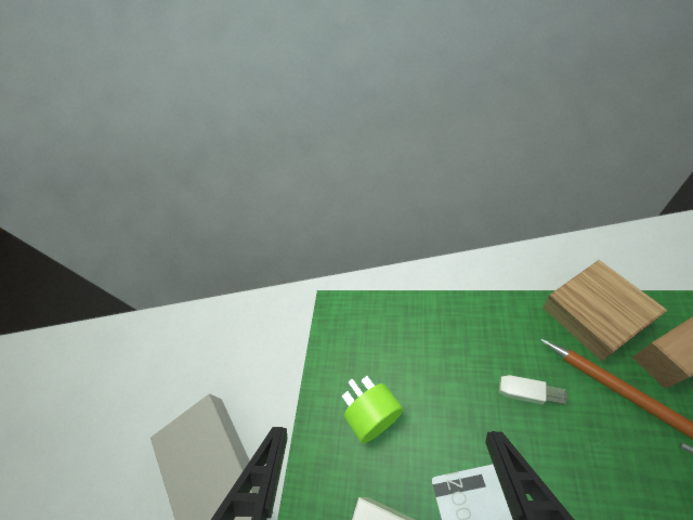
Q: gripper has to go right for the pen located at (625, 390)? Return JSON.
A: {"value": true}
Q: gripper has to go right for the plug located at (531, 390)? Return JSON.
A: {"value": true}
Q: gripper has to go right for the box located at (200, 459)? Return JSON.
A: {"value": false}
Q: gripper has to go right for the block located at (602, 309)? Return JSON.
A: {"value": true}
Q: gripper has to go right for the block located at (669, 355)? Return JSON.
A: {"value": true}
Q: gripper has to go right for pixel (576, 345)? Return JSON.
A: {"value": true}
